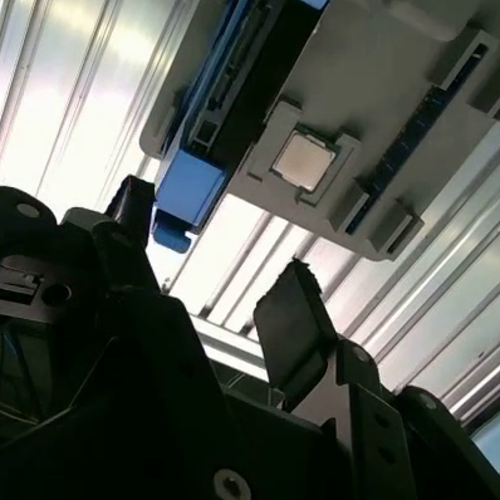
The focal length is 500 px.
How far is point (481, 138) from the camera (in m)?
0.34
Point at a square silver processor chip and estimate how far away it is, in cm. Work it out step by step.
Pixel: (305, 157)
Endpoints: (290, 183), (316, 139)
Apparent size = sqrt((316 - 290)**2 + (183 - 139)**2) = 51 px
Actual size ~ 3.3 cm
Depth = focal length * actual size / apparent size = 500 * 3.3 / 51 = 32.4 cm
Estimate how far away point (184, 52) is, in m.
0.32
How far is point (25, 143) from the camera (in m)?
0.36
